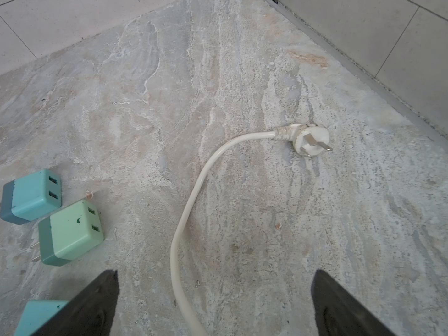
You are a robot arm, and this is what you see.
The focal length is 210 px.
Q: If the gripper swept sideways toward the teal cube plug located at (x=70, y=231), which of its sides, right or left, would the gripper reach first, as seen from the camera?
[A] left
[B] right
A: B
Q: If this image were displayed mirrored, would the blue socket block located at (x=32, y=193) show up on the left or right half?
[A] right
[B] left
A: A
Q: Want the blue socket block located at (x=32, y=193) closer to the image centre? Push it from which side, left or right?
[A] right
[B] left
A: B
